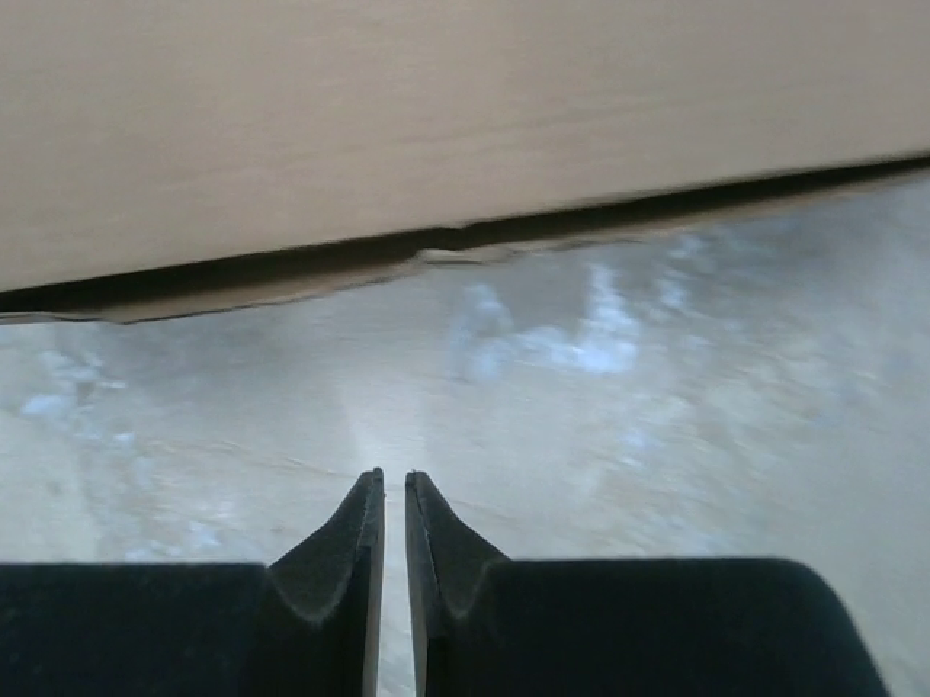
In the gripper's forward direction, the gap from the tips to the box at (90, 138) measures 2.8 cm.
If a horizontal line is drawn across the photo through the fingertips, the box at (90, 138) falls above it.
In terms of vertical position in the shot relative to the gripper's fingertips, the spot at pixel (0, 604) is further down.
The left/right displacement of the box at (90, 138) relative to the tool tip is 5.7 cm left.
